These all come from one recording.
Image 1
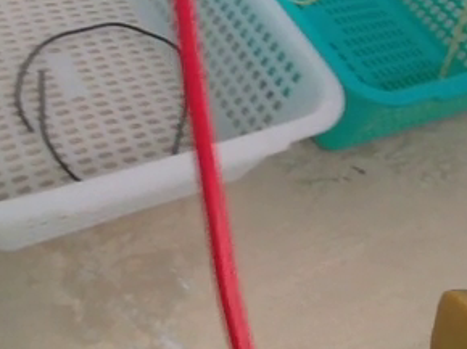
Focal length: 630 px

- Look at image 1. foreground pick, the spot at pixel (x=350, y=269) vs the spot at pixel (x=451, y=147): the spot at pixel (x=350, y=269)
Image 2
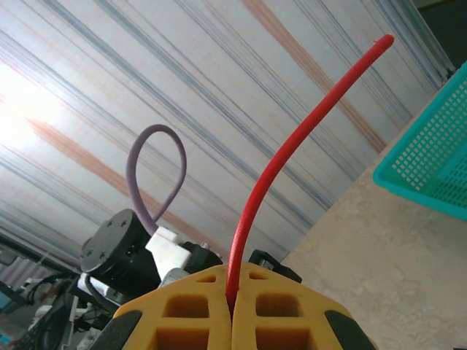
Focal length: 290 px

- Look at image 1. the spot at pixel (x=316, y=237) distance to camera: 18.5 inches
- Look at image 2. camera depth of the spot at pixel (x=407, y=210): 22.8 inches
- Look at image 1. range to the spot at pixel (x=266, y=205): 18.8 inches
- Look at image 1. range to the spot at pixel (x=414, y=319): 17.8 inches
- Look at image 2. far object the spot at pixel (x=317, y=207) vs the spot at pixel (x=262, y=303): the spot at pixel (x=317, y=207)
